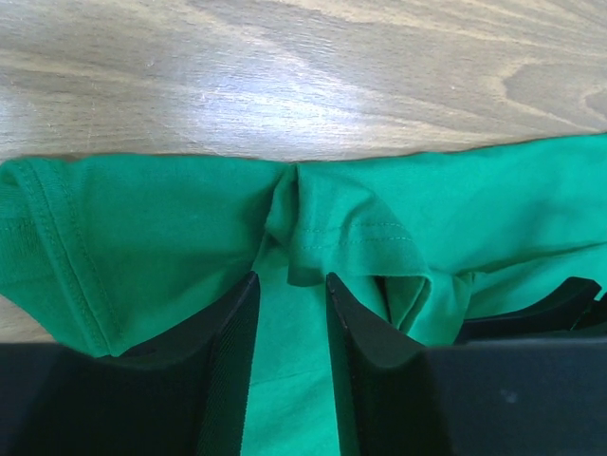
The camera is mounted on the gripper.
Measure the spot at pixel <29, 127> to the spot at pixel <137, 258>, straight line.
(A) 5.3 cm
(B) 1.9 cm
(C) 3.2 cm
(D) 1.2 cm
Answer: (A)
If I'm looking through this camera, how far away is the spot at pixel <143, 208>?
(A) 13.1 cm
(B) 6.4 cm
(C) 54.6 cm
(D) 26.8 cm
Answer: (A)
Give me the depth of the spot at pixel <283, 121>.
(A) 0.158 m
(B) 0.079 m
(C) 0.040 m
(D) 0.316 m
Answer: (A)
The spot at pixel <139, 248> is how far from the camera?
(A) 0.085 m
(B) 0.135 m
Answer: (B)
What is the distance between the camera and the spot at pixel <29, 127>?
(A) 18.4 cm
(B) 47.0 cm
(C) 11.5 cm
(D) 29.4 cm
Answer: (C)
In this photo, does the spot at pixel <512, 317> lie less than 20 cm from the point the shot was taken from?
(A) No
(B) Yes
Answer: (A)
